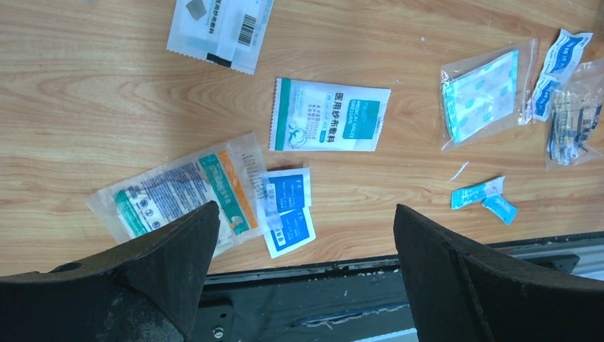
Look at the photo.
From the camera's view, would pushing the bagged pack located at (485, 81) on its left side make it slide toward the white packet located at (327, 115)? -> no
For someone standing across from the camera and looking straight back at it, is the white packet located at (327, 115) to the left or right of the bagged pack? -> right
